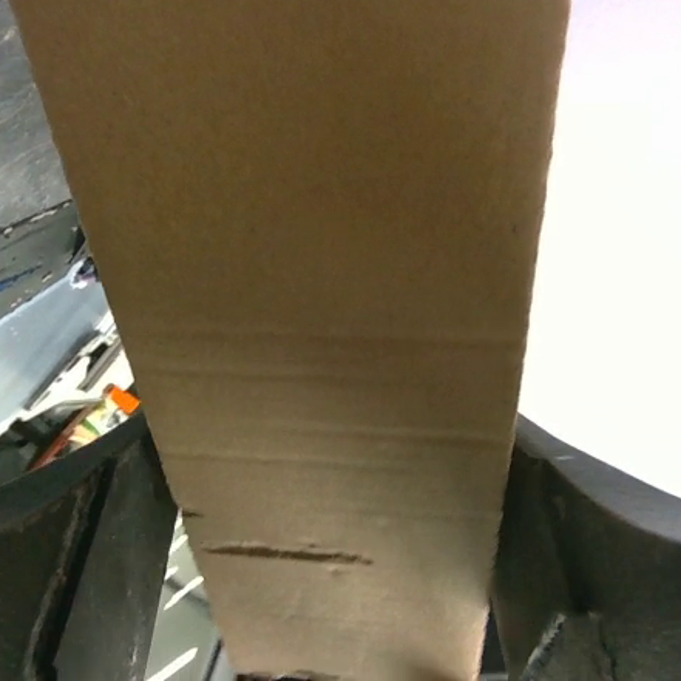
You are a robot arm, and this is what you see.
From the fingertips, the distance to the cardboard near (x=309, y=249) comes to 8cm.
